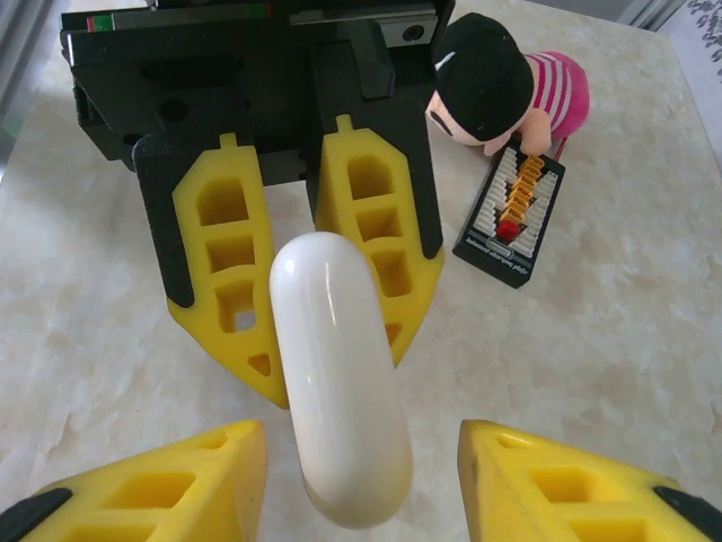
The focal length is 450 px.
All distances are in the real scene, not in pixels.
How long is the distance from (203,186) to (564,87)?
0.413m

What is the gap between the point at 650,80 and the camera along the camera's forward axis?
1.822ft

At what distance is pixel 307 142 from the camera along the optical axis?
134mm

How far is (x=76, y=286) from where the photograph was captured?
11.96 inches

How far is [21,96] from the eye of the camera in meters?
0.352

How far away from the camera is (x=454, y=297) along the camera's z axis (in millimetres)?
369

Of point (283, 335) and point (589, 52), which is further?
point (589, 52)

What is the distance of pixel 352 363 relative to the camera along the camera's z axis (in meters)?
0.083

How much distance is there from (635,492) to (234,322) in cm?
8.6

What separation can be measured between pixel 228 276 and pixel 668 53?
722mm

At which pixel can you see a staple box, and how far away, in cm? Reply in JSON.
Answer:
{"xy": [512, 215], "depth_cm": 39.1}

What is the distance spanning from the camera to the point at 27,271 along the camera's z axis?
0.300m

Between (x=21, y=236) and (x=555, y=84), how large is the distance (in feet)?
1.487

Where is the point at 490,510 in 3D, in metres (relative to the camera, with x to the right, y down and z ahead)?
(0.022, 0.040, 0.074)

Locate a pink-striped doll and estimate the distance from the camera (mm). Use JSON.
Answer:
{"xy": [512, 85], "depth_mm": 365}

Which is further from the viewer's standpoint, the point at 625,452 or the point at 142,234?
the point at 625,452

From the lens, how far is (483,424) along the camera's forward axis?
0.087 metres

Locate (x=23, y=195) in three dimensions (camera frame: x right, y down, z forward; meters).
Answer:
(-0.246, -0.058, 0.319)

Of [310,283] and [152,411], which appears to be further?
[152,411]
